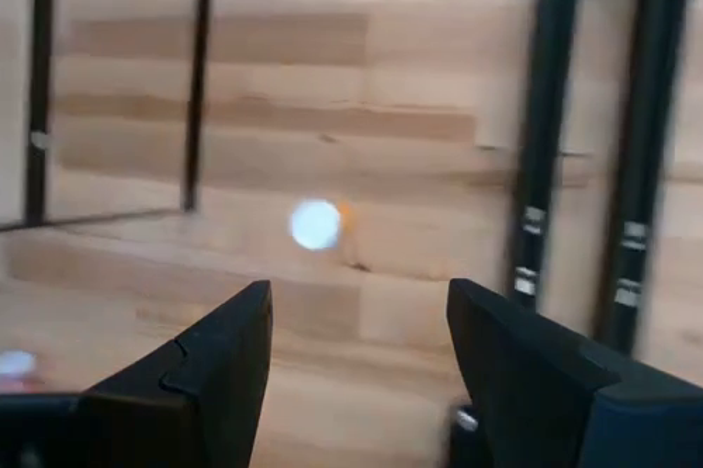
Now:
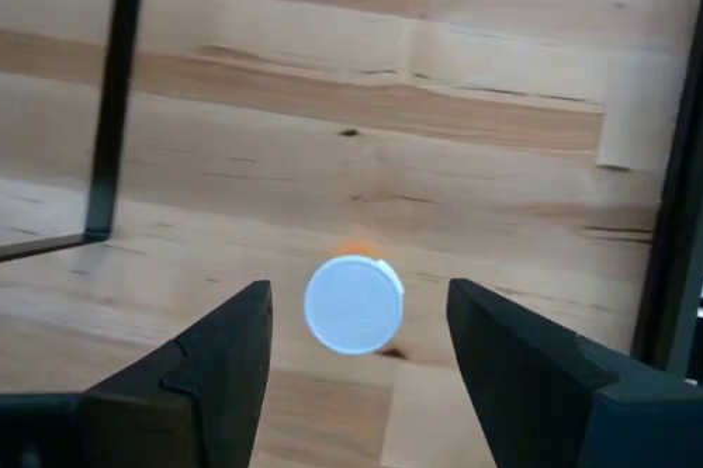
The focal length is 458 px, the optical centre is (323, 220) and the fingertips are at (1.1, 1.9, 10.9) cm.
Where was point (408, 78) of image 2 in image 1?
[357, 104]
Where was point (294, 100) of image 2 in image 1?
[293, 122]
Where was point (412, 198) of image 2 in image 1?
[366, 173]
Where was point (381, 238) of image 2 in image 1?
[350, 198]
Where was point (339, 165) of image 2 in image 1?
[322, 157]
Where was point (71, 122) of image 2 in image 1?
[170, 144]
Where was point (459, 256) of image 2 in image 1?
[395, 206]
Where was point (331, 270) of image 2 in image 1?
[321, 219]
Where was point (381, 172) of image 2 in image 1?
[347, 159]
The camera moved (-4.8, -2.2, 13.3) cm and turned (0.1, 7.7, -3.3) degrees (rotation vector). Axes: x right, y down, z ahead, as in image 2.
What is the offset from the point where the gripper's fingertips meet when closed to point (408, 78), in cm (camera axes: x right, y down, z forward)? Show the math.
In image 1: (357, 104)
Lens distortion: small
Without the rotation = (357, 104) rotated by (-0.1, -7.7, 3.3) degrees = (302, 105)
Disparity in x = 302 - 408 = -106 px
Pixels from centre = 302 - 323 = -21 px
Depth = (focal length × move right - pixels from centre × move ahead) / disparity = (458 × (-4.8) - (-21) × 13.3) / (-106) = (-2198.4 - (-279.3)) / (-106) = -1919.1 / (-106) = 18.1 cm
Right of the camera = (x - centre x) × depth / focal length = (408 - 323) × 18.1 / 458 = 3.4 cm
Down from the camera = (y - centre y) × depth / focal length = (78 - 220) × 18.1 / 458 = -5.6 cm
Offset = (right, down, depth) - fingertips = (3.4, -5.6, 18.1) - (1.1, 1.9, 10.9) = (2.3, -7.5, 7.2) cm
Between the fingers? no
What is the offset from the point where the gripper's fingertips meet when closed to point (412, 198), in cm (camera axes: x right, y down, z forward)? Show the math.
In image 1: (366, 173)
Lens distortion: small
Without the rotation = (366, 173) rotated by (-0.1, -7.7, 3.3) degrees = (307, 175)
Disparity in x = 307 - 412 = -105 px
Pixels from centre = 307 - 323 = -16 px
Depth = (focal length × move right - pixels from centre × move ahead) / disparity = (458 × (-4.8) - (-16) × 13.3) / (-105) = (-2198.4 - (-212.8)) / (-105) = -1985.6 / (-105) = 18.9 cm
Right of the camera = (x - centre x) × depth / focal length = (412 - 323) × 18.9 / 458 = 3.7 cm
Down from the camera = (y - centre y) × depth / focal length = (198 - 220) × 18.9 / 458 = -0.9 cm
Offset = (right, down, depth) - fingertips = (3.7, -0.9, 18.9) - (1.1, 1.9, 10.9) = (2.6, -2.8, 8.0) cm
Between the fingers? no
